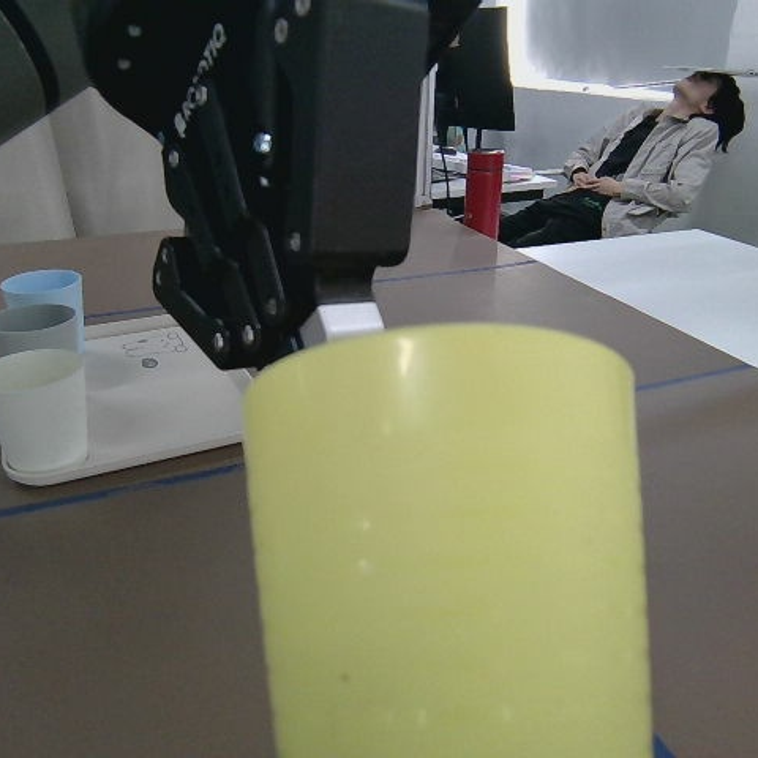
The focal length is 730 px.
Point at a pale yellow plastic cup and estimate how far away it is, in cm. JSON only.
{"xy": [446, 480], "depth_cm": 10.7}
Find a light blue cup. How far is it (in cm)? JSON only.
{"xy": [52, 285], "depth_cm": 74.7}
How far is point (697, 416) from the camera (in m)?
0.657
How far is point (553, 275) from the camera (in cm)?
103.0
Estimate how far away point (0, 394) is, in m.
0.524
